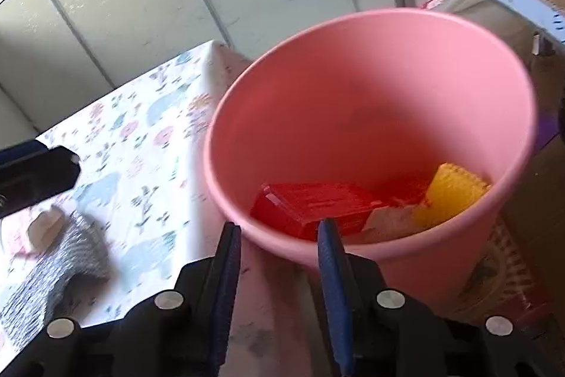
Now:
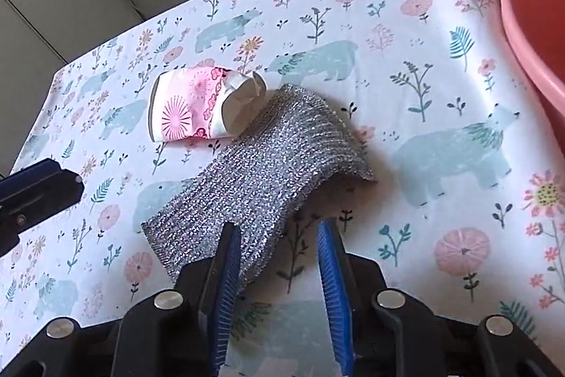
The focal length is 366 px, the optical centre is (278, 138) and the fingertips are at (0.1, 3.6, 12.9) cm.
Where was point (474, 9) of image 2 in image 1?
[191, 135]
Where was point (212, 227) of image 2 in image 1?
[28, 312]
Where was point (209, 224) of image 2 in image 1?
[27, 310]
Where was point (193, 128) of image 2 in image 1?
[20, 246]
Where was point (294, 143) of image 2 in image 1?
[62, 255]
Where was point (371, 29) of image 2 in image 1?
[131, 161]
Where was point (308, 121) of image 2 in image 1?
[73, 239]
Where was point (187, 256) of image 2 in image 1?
[17, 332]
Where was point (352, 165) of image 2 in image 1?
[86, 268]
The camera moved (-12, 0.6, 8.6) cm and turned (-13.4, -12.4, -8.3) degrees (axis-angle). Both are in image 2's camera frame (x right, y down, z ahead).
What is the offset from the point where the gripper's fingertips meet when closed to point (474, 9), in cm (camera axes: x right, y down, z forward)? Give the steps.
In image 1: (191, 135)
Lens distortion: too large to triangulate
Depth by eye ≈ 18.9 cm
Right of the camera ≈ 11.9 cm
Down from the camera ≈ -7.8 cm
Offset = (right, down, depth) − fingertips = (11.9, -7.8, 18.9) − (0.1, 3.6, 12.9) = (11.8, -11.4, 6.0) cm
Is that point where the fingertips would close? no
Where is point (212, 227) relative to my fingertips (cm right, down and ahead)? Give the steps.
In image 1: (28, 312)
Lens distortion: too large to triangulate
Depth by eye ≈ 18.4 cm
Right of the camera ≈ -3.4 cm
Down from the camera ≈ 4.6 cm
Offset = (right, down, depth) − fingertips = (-3.4, 4.6, 18.4) − (0.1, 3.6, 12.9) = (-3.5, 1.0, 5.5) cm
Is that point where the fingertips would close? no
